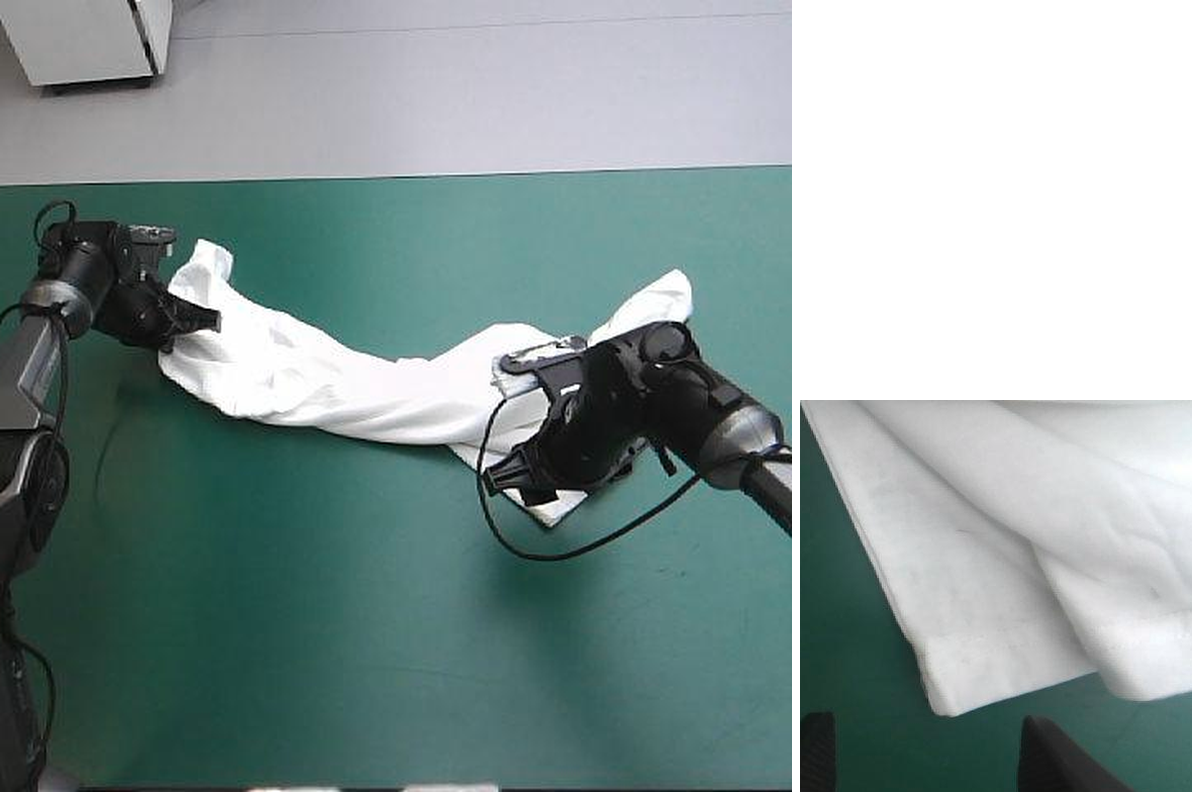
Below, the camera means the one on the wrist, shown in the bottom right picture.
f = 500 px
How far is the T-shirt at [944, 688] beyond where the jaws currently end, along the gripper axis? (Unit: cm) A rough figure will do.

5 cm.

